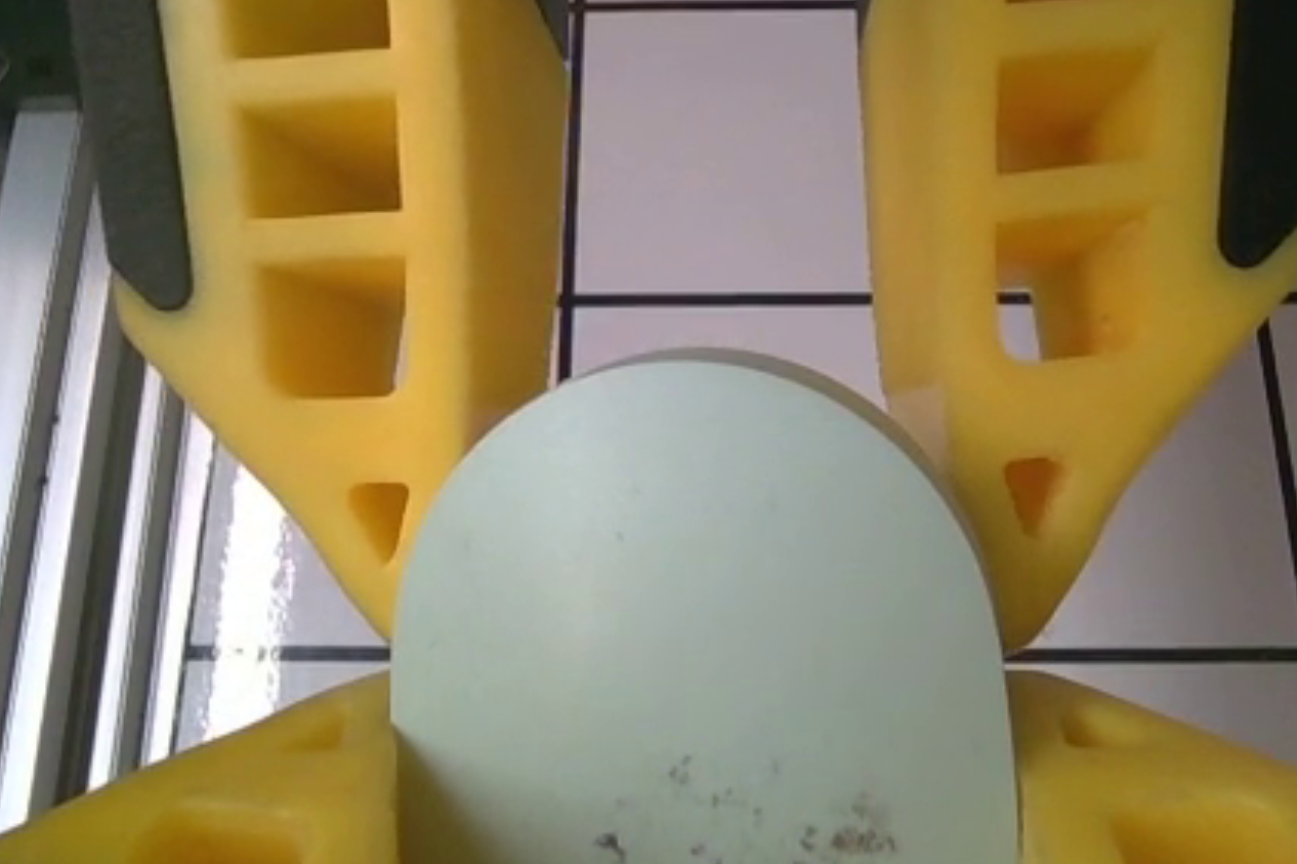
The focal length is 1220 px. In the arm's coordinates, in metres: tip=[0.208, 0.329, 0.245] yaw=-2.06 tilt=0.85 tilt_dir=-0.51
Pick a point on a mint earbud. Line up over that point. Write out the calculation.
Mint earbud: pixel (702, 662)
Spot straight below the gripper: (711, 753)
Offset right in the picture ≈ -0.001 m
Offset up in the picture ≈ 0.004 m
Picture right, in the arm's axes = (cos(yaw), sin(yaw)) = (cos(-2.06), sin(-2.06)) = (-0.470, -0.883)
Picture up, in the arm's axes = (-sin(yaw), cos(yaw)) = (0.883, -0.470)
Move = offset right · picture right + offset up · picture up = -0.001 · (-0.470, -0.883) + 0.004 · (0.883, -0.470) = (0.004, -0.001) m
Target = tip + move = (0.208, 0.329) + (0.004, -0.001) = (0.212, 0.328) m
Distance to move = √(0.004² + (-0.001)²) = 0.004 m
Already lined up (within 0.02 m)? 0.004 < 0.02, so yes
